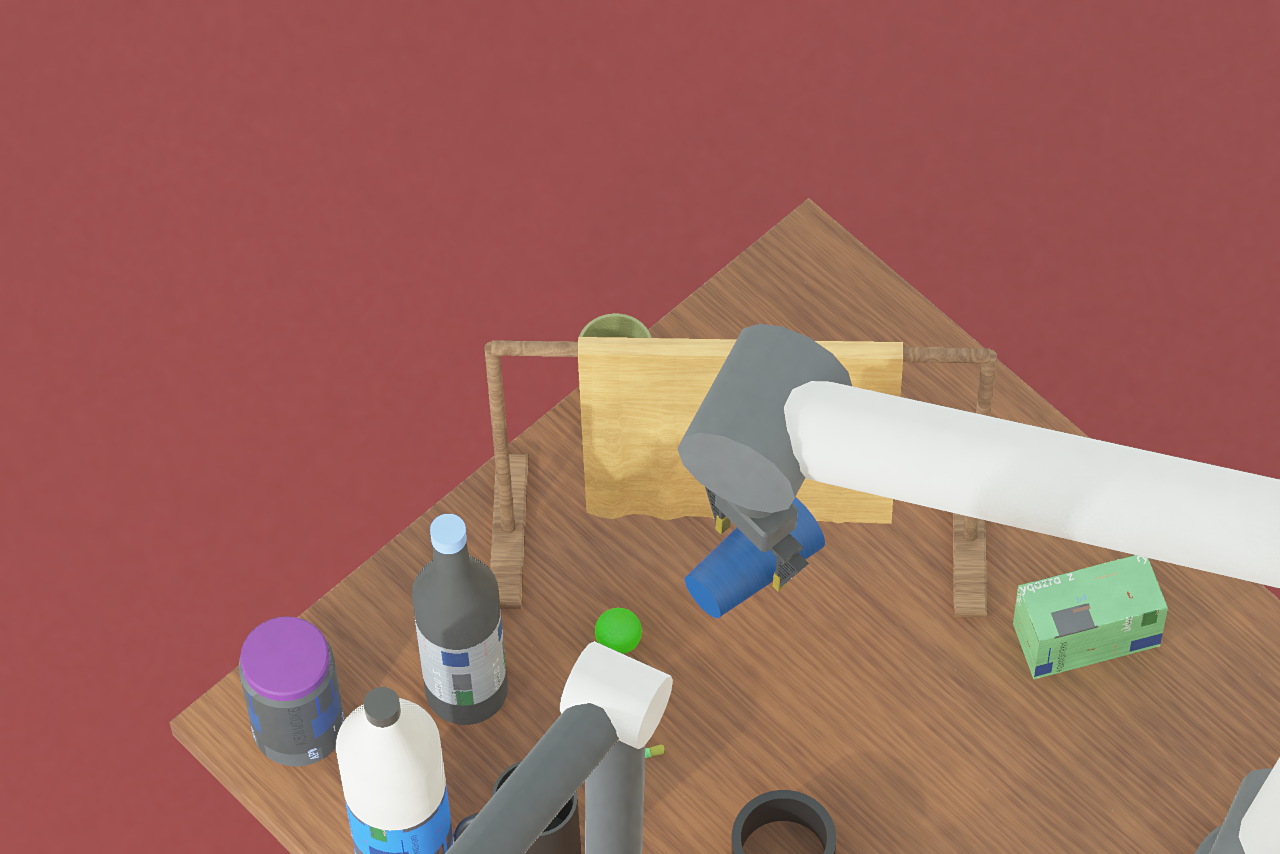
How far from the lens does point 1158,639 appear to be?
3.760m

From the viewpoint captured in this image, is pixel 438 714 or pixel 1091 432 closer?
pixel 438 714

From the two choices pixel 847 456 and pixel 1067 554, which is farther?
pixel 1067 554

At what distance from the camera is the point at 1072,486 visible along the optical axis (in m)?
3.158

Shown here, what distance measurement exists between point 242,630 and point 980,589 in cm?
123.7

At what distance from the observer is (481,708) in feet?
12.216

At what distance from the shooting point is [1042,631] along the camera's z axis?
369.7cm

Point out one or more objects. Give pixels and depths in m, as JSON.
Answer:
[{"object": "jar", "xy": [291, 691], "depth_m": 3.603}]

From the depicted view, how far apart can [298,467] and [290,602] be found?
0.589 feet

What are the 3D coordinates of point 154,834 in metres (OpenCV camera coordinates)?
(-0.545, 0.457, 4.628)

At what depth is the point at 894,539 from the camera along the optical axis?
383.4 cm

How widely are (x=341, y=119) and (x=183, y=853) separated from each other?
3.286 ft

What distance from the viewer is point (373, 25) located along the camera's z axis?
518.2 centimetres

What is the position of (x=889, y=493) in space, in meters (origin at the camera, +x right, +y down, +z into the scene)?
(0.197, 0.053, 3.256)

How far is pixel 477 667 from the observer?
365.3cm

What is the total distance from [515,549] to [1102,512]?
0.823 metres

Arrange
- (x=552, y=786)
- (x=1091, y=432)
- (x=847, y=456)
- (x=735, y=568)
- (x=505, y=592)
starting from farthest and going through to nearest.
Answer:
(x=1091, y=432), (x=505, y=592), (x=735, y=568), (x=847, y=456), (x=552, y=786)

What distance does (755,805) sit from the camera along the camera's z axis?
3.648 meters
